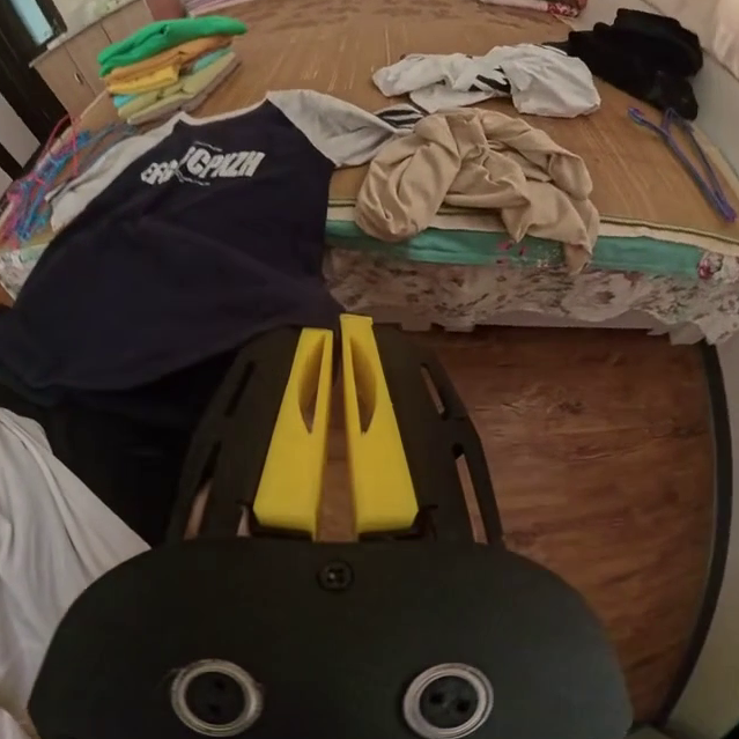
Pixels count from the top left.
The image puts point (385, 200) at a depth of 37.1 centimetres.
In the real scene, point (614, 244) and point (509, 407) are separated by 52.1 centimetres, point to point.
The depth of point (212, 153) is 44.6 centimetres.
Of point (239, 450) and point (233, 72), nearest the camera position is point (239, 450).
From the lens, point (355, 282) is about 55.6 centimetres away.
Behind point (614, 244), at a greater camera distance, sits point (509, 407), by 43.7 centimetres.
Point (385, 200) and point (355, 282) sit about 20.0 centimetres from each other.
The actual distance between point (239, 450) and point (233, 72) is close to 104.4 centimetres.
